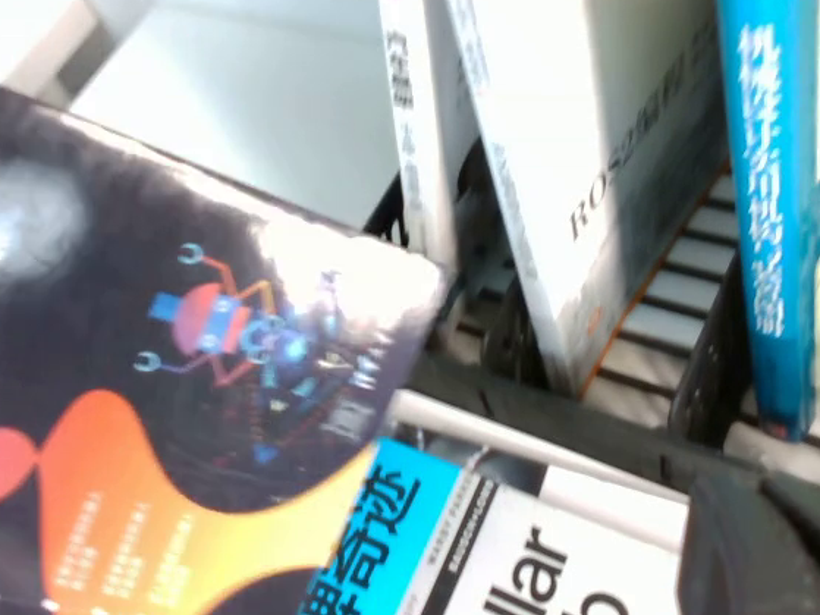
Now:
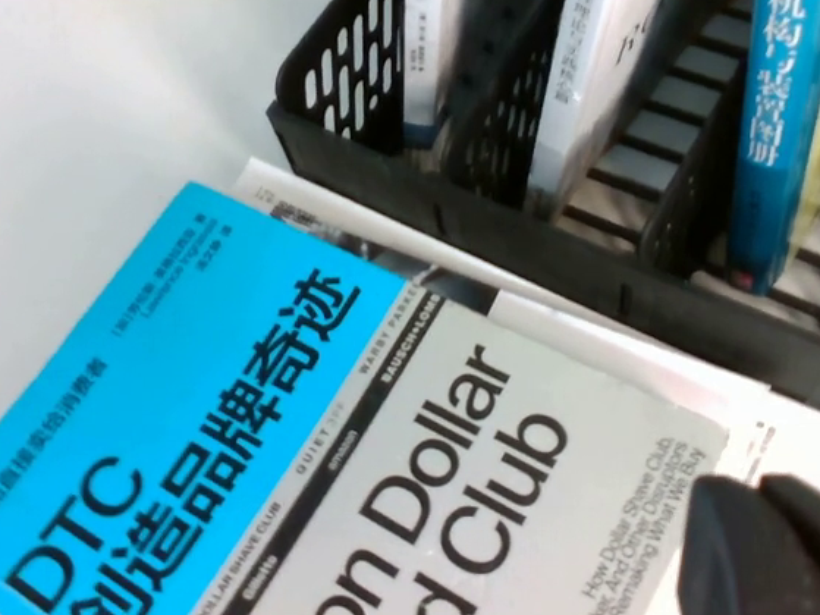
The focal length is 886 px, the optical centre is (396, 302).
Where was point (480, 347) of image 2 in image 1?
[536, 528]
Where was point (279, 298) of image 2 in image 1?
[348, 498]
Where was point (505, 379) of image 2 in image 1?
[563, 559]
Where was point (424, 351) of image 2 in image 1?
[485, 538]
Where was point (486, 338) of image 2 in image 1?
[540, 519]
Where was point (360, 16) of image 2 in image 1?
[393, 225]
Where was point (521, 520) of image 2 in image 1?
out of view
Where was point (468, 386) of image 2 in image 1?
[530, 569]
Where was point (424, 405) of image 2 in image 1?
[491, 592]
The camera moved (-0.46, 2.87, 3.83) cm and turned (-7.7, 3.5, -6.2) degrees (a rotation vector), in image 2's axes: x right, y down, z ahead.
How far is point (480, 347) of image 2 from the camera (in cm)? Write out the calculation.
Same point in image 1: (536, 528)
Lens distortion: small
Without the rotation = (536, 528) rotated by (7.7, -3.5, 6.2) degrees = (460, 414)
Parallax in y = 414 − 347 = 67 px
Pixels from centre = 414 − 302 = 112 px
Depth = (focal length × move down − pixels from centre × move ahead) / parallax = (886 × 2.87 − 112 × 3.83) / 67 = (2542.82 − 428.96) / 67 = 2113.86 / 67 = 31.6 cm
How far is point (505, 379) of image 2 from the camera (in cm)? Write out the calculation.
Same point in image 1: (563, 559)
Lens distortion: small
Without the rotation = (563, 559) rotated by (7.7, -3.5, 6.2) degrees = (482, 445)
Parallax in y = 445 − 379 = 66 px
Pixels from centre = 445 − 302 = 143 px
Depth = (focal length × move down − pixels from centre × move ahead) / parallax = (886 × 2.87 − 143 × 3.83) / 66 = (2542.82 − 547.69) / 66 = 1995.13 / 66 = 30.2 cm
